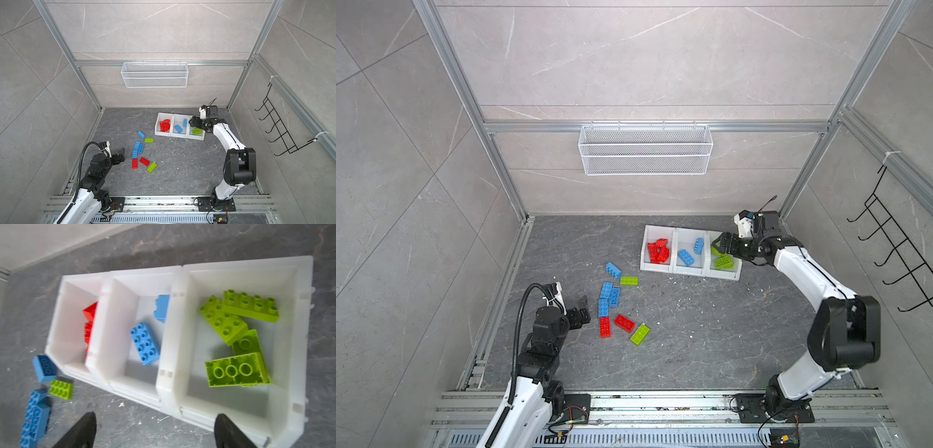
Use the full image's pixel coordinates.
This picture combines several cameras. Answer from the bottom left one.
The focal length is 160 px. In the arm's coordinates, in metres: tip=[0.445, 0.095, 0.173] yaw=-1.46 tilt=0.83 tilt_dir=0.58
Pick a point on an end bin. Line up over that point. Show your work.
End bin: pixel (301, 360)
Spot straight below the gripper: (201, 392)
Gap right in the picture ≈ 0.098 m
Gap up in the picture ≈ 0.034 m
Picture right, in the arm's axes = (cos(yaw), sin(yaw)) = (cos(-1.46), sin(-1.46)) = (0.111, -0.994)
Picture up, in the arm's axes = (-sin(yaw), cos(yaw)) = (0.994, 0.111)
Move = gap right × picture right + gap up × picture up = 0.098 × (0.111, -0.994) + 0.034 × (0.994, 0.111) = (0.045, -0.094) m
Goal = tip + move = (0.445, 0.095) + (0.045, -0.094) = (0.490, 0.001) m
Length of the move = √(0.045² + (-0.094)²) = 0.104 m
Already lined up (within 0.02 m)? 0.104 ≥ 0.02, so no
